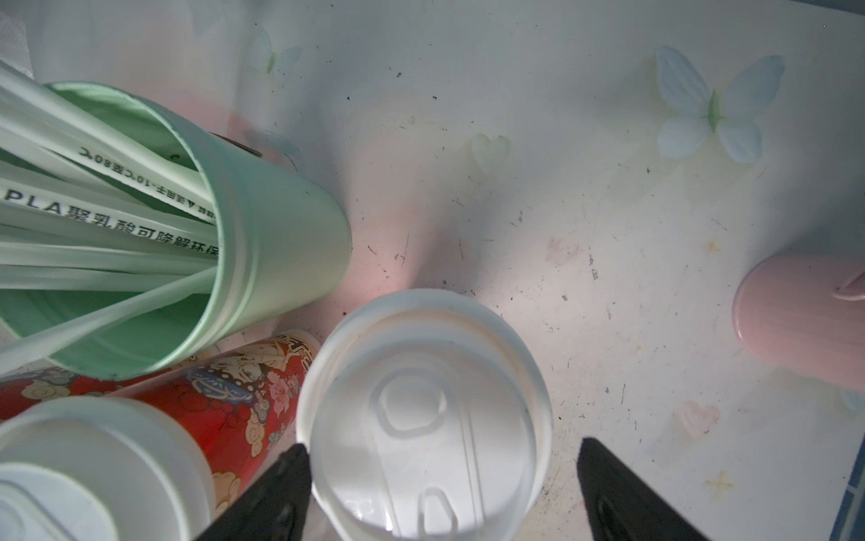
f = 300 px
<question>In standard image coordinates, is the x value of the mint-green cup at <284, 230> less than half the image width?</question>
<answer>Yes</answer>
<question>For the slowest grab of the mint-green cup at <284, 230>, should the gripper parked at the right or left edge of the picture be used?</question>
<answer>Right</answer>
<question>Plotting raw top-origin pixel (x, y) centers on a standard y-up chart, which point sits nearer the chart's top, the straw at <94, 322> or the mint-green cup at <284, 230>?</question>
<answer>The straw</answer>
<question>After applying np.flipud to the image, which would appear higher, the mint-green cup at <284, 230> or the straw at <94, 322>?</question>
<answer>The straw</answer>
<question>To push the straw at <94, 322> toward the gripper, which side of it should your hand go on, right or left, as seen from the camera?</question>
<answer>Left</answer>
